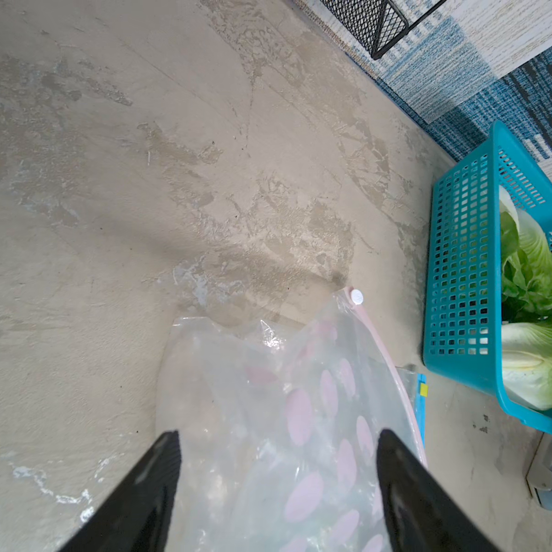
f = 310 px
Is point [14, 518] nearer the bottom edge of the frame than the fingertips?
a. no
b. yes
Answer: b. yes
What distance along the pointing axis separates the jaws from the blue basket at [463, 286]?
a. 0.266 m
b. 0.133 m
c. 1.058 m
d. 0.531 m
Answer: a. 0.266 m
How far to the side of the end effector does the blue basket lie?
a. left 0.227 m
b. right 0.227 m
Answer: b. right 0.227 m
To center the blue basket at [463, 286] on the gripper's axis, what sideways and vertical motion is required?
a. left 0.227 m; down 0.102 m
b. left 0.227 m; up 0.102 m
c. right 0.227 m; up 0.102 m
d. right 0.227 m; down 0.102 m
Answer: d. right 0.227 m; down 0.102 m
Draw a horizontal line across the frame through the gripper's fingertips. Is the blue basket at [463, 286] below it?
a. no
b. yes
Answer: a. no
